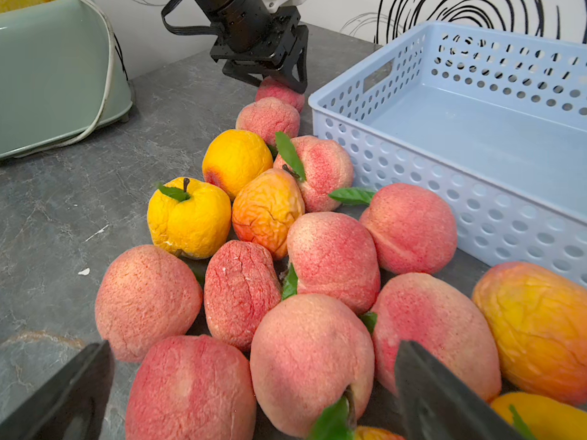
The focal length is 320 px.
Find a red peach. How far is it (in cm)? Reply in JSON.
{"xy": [410, 222], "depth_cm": 22.1}
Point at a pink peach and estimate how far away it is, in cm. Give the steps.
Location: (331, 244)
Edge pixels: (295, 270), (376, 256)
Apparent span = sqrt((376 - 295)**2 + (270 - 256)**2) = 82 px
Physical span ~ 5.5 cm
Distance from the camera = focal length * physical span / apparent span = 320 * 5.5 / 82 = 21.5 cm
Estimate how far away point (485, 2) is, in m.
0.472
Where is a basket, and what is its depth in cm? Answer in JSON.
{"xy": [546, 132], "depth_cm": 35.6}
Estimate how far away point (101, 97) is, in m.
0.436
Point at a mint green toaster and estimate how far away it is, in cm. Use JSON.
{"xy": [4, 74], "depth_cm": 38.3}
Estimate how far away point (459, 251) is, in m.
0.269
